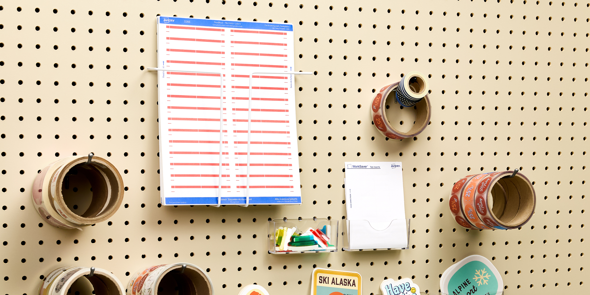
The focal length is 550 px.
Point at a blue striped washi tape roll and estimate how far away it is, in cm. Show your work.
Location: (412, 88)
Edge pixels: (400, 104), (423, 74)
Apparent size = sqrt((423 - 400)^2 + (104 - 74)^2) = 38 px
Physical size ≈ 5.7 cm
Depth = focal length * physical size / apparent size = 550 * 5.7 / 38 = 82.5 cm
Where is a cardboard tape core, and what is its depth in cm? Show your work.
Location: (98, 188)
Edge pixels: (58, 169), (118, 206)
Apparent size = sqrt((118 - 58)^2 + (206 - 169)^2) = 70 px
Physical size ≈ 9.2 cm
Depth = focal length * physical size / apparent size = 550 * 9.2 / 70 = 72.3 cm
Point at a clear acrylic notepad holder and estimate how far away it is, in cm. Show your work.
Location: (300, 232)
Edge pixels: (268, 236), (337, 234)
Apparent size = sqrt((337 - 268)^2 + (236 - 234)^2) = 69 px
Physical size ≈ 10.4 cm
Depth = focal length * physical size / apparent size = 550 * 10.4 / 69 = 82.9 cm
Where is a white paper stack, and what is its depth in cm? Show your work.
Location: (375, 205)
Edge pixels: (370, 161), (380, 248)
Apparent size = sqrt((380 - 370)^2 + (248 - 161)^2) = 88 px
Physical size ≈ 13.6 cm
Depth = focal length * physical size / apparent size = 550 * 13.6 / 88 = 85.0 cm
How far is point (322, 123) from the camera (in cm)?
85.3
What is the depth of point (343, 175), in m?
0.858
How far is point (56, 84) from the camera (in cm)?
76.0
